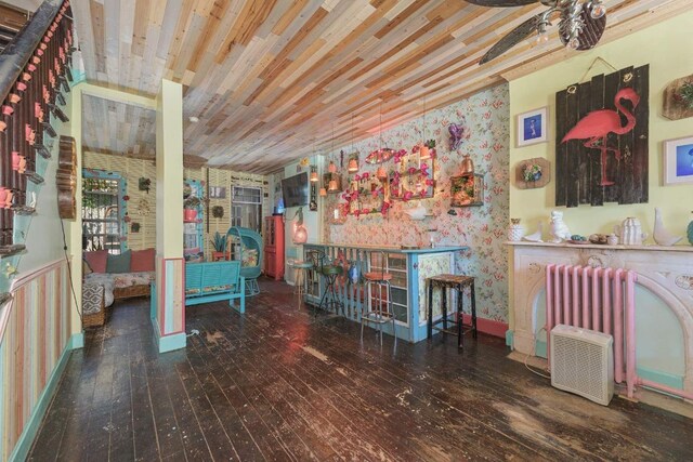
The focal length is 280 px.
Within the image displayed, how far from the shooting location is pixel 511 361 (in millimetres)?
2754

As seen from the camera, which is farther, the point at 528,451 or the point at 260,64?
the point at 260,64

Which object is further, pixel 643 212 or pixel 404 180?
pixel 404 180

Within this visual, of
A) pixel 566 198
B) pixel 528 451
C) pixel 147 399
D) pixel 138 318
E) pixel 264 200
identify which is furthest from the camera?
pixel 264 200

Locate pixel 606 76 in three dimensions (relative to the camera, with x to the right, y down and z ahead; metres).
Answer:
(2.28, -1.35, 2.48)

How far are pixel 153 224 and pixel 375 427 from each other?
6839 mm

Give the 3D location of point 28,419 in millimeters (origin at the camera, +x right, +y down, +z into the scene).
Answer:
(-1970, 1168, 1757)

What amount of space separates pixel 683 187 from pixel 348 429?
3025 millimetres

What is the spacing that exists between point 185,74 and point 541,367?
180 inches

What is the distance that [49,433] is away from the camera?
72.3 inches

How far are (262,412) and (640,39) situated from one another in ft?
13.7

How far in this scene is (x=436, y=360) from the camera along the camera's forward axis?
280cm

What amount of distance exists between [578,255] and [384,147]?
311 centimetres

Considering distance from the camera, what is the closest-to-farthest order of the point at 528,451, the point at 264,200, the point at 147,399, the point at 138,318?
the point at 528,451, the point at 147,399, the point at 138,318, the point at 264,200

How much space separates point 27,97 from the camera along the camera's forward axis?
161 cm

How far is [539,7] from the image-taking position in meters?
2.12

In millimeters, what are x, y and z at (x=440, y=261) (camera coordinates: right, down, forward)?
(1184, 383, 3582)

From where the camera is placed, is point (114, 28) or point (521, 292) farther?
point (521, 292)

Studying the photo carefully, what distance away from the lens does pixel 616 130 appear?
2.43 meters

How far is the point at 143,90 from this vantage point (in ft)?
11.0

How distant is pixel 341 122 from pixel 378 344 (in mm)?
3238

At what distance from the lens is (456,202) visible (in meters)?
3.67

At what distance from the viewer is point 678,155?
2.15 metres
